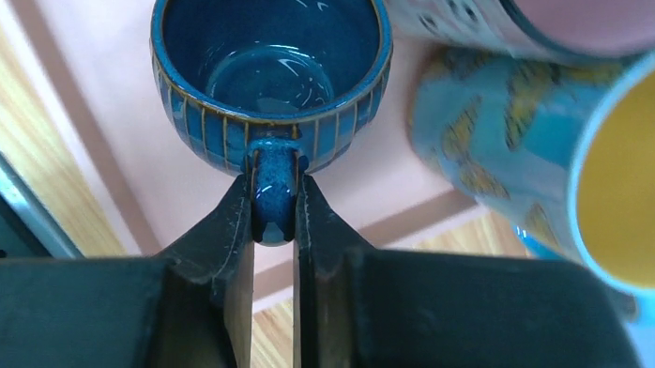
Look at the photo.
**Question:** Give the 3D distance separating the handle at pixel (272, 151) and the mug at pixel (272, 41). I need it in centimetres. Leave out the unit.
**Answer:** 6.7

**Question:** Length of the handle at pixel (272, 151) (centimetres)? Leave out the unit.
**Answer:** 3.3

**Question:** What's the z-distance of the mug at pixel (272, 41) from the camera (centimetres)? Leave out the unit.
**Answer:** 17.6

**Question:** What's the range from the camera to the handle at pixel (272, 151) (centimetres)? Leave out the unit.
**Answer:** 12.8

**Question:** How wide is the handle at pixel (272, 151), for grasping purposes (centimetres)? Leave out the unit.
**Answer:** 1.4

